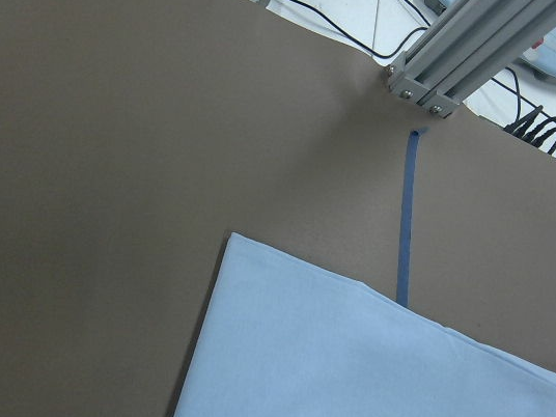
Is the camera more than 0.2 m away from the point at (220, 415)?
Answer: yes
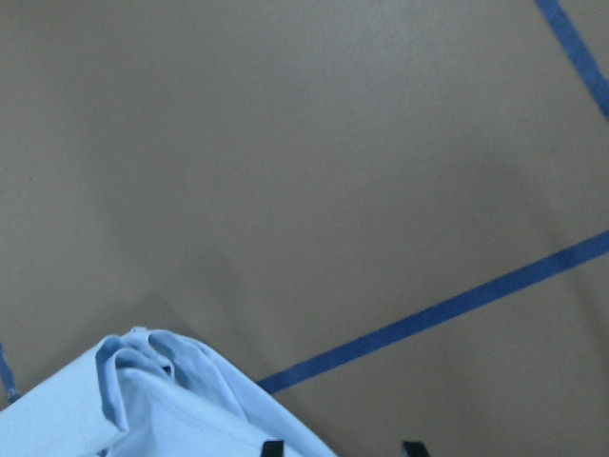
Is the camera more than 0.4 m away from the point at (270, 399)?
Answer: no
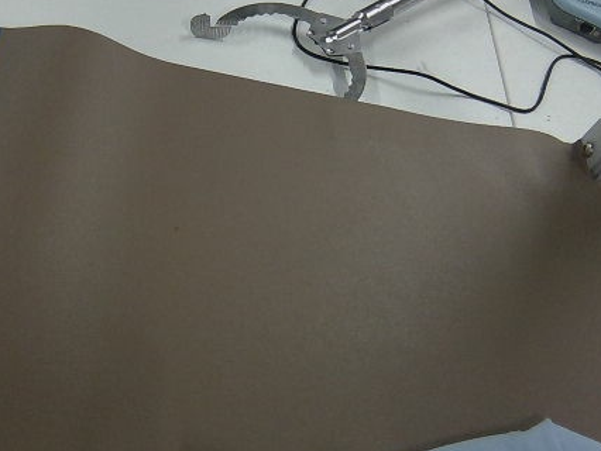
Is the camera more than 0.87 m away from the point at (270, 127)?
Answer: no
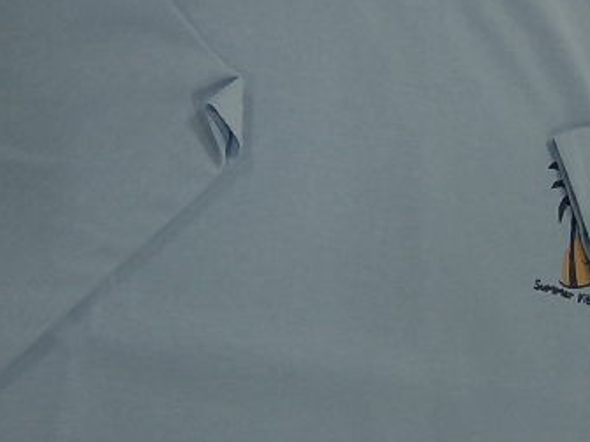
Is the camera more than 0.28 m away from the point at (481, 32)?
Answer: yes
